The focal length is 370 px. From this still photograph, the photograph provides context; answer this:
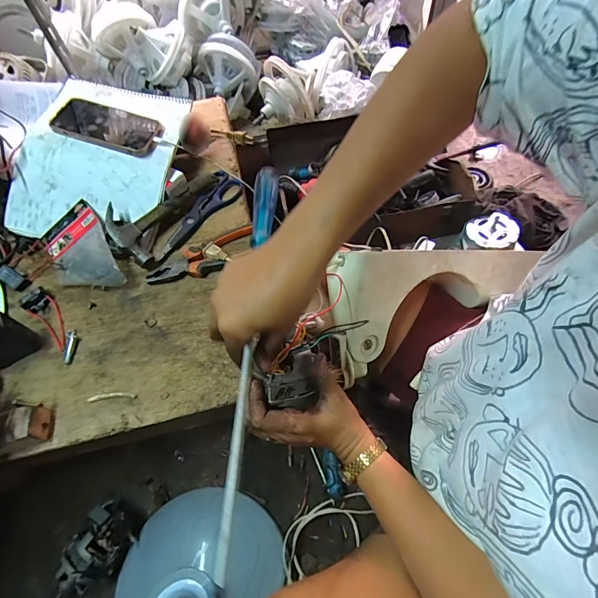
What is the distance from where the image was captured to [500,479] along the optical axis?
23.0cm

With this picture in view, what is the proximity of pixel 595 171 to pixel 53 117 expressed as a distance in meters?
0.727

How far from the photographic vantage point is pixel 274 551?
0.633 metres

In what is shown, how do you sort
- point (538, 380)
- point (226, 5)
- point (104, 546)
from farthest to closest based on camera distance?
point (226, 5)
point (104, 546)
point (538, 380)

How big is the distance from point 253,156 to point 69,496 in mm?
843

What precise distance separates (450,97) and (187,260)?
417 mm

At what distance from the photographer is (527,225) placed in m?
0.888

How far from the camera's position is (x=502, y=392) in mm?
251

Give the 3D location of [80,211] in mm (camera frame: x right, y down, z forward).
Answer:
(-352, -141, 591)

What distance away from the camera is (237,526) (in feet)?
2.125

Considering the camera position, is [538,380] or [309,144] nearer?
[538,380]

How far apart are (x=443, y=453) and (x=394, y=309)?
17.0cm

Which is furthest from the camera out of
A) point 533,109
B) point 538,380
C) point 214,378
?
point 214,378

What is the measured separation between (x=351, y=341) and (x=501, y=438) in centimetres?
21.1

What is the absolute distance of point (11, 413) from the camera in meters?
0.439

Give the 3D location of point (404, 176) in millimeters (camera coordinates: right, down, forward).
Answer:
(86, -99, 297)

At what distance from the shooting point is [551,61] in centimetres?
22.5

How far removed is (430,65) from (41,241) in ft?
2.018

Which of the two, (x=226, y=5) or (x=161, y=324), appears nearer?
(x=161, y=324)

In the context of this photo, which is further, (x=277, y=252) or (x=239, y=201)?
(x=239, y=201)

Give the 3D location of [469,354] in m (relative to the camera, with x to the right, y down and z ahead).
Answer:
(0.139, 0.045, 0.301)

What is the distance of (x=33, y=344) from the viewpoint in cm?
51.1

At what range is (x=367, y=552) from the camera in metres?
0.372
